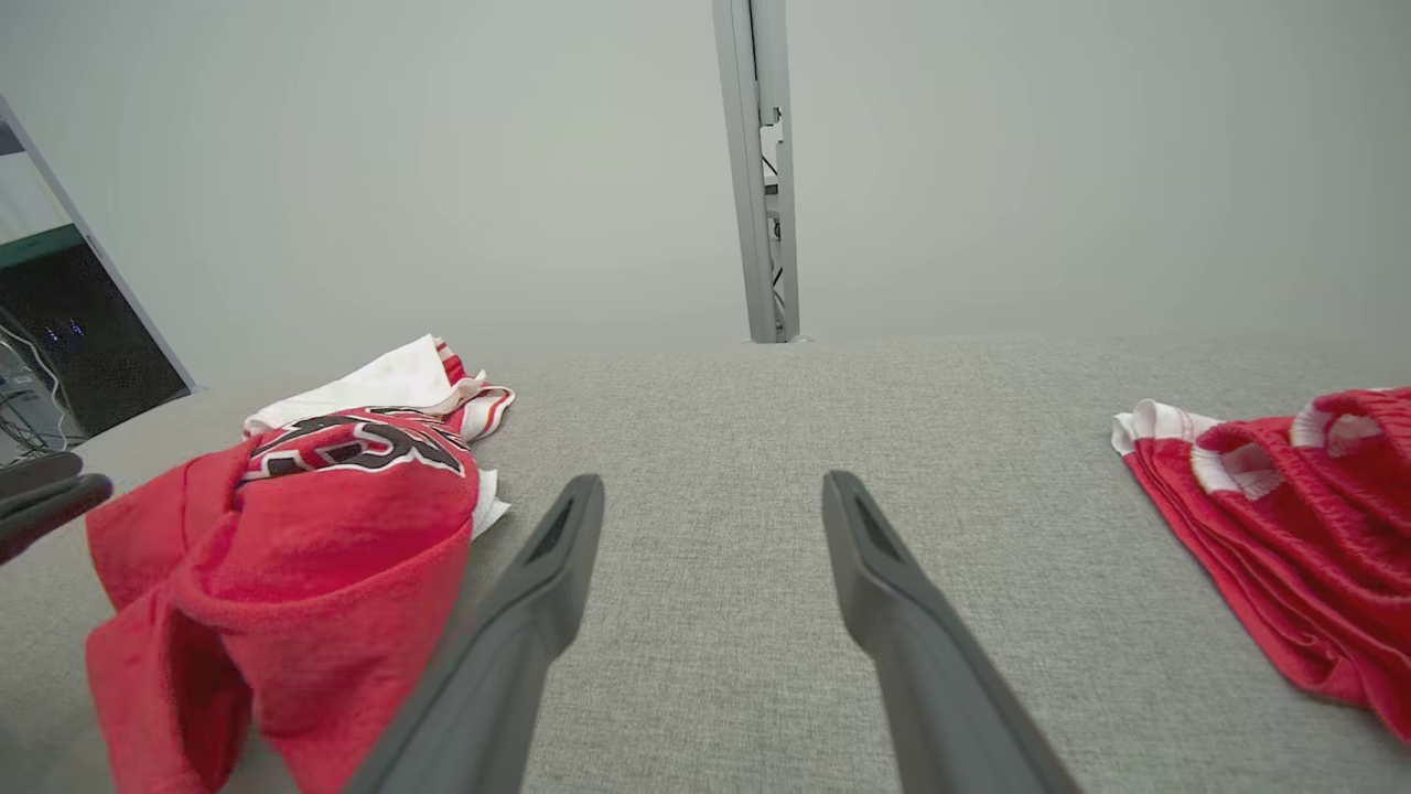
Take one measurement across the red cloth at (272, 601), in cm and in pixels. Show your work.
Actual span ≈ 11.9 cm
Endpoints: (112, 602), (454, 600)
Span in pixels = sqrt((454 - 112)^2 + (602 - 600)^2) = 342 px
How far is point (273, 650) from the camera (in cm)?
14.7
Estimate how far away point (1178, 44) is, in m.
0.476
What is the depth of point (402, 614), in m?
0.169
